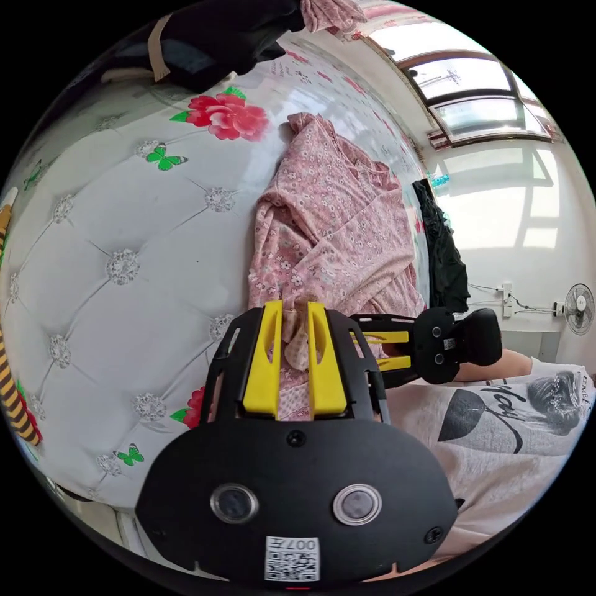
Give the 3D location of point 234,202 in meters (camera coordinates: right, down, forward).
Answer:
(-0.071, -0.109, 0.165)

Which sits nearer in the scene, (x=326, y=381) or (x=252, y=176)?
(x=326, y=381)

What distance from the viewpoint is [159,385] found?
0.116m

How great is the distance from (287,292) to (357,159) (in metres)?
0.362

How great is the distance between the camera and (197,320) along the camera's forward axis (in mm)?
144

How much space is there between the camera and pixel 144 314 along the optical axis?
0.374 feet

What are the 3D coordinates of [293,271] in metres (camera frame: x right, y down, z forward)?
(-0.007, -0.036, 0.201)

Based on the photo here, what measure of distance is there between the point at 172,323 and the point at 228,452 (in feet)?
0.430

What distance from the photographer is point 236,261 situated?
16.7 centimetres

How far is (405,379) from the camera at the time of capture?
12.9 centimetres

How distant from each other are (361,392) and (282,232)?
17.2 centimetres

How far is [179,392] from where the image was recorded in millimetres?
127

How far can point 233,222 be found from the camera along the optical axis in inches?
6.47

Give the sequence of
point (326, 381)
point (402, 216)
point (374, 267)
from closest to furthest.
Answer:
point (326, 381) → point (374, 267) → point (402, 216)

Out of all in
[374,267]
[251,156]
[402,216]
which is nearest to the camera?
[251,156]

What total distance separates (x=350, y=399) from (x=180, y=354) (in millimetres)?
147

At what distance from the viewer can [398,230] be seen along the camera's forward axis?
39.1cm

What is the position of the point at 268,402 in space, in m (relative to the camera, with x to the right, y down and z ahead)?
(-0.012, 0.039, 0.061)

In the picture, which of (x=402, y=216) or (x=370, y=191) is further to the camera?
(x=402, y=216)

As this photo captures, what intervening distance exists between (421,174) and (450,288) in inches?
39.18

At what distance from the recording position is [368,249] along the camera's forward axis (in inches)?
11.30

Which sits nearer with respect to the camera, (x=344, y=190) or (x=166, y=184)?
(x=166, y=184)

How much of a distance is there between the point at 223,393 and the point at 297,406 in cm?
16.4
